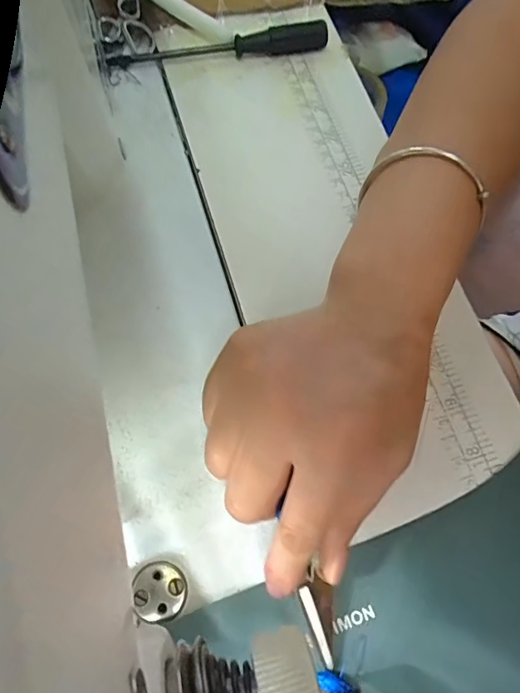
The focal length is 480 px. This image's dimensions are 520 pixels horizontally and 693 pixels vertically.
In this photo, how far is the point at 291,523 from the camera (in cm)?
18.3

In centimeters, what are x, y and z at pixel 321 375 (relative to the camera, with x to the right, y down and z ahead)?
(2.3, 1.1, 18.2)

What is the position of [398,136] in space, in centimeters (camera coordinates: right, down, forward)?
(8.5, -12.9, 29.8)

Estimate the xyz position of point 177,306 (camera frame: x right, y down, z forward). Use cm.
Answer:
(-4.5, -2.2, 26.5)

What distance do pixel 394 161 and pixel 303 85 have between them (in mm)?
117

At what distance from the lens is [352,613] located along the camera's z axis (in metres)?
0.214

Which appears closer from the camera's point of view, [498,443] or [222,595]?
[222,595]

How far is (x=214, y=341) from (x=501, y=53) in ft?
0.688

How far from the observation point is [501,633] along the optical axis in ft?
0.700

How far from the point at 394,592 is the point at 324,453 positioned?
92 millimetres

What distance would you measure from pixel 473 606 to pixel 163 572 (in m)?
0.140

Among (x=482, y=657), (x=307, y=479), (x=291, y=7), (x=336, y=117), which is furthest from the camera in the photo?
(x=291, y=7)

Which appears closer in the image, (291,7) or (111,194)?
(111,194)

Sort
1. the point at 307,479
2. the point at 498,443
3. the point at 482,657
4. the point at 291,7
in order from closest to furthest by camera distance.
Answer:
the point at 307,479 → the point at 482,657 → the point at 498,443 → the point at 291,7

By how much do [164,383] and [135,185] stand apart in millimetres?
123

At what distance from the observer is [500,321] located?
18.27 inches

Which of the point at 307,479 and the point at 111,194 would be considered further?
the point at 111,194

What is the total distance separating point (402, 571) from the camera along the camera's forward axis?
0.220 m

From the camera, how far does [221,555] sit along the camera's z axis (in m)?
0.225

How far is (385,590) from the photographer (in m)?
0.217

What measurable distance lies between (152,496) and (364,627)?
111 millimetres

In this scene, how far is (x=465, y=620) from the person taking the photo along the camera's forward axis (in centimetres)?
21.4

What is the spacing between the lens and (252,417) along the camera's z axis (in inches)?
7.28
